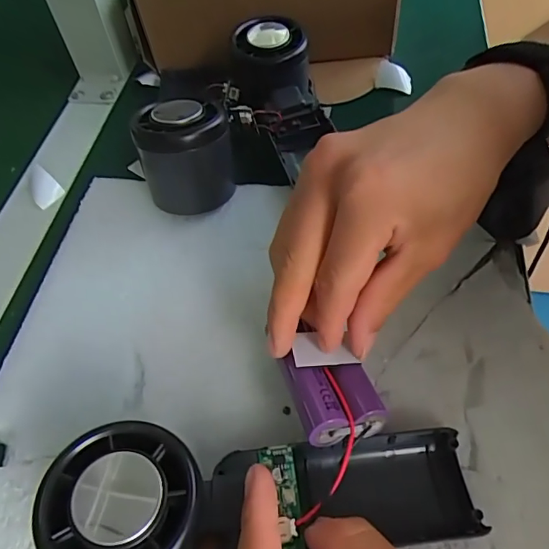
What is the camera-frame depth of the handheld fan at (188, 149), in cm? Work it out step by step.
Edge pixels: (185, 98), (185, 215)
Real size across the line of sight ≈ 7.1 cm
Size in pixels = 215 - 98 = 117 px
Focal length ≈ 480 px
Distance = focal length * real size / size in pixels = 480 * 7.1 / 117 = 29.1 cm
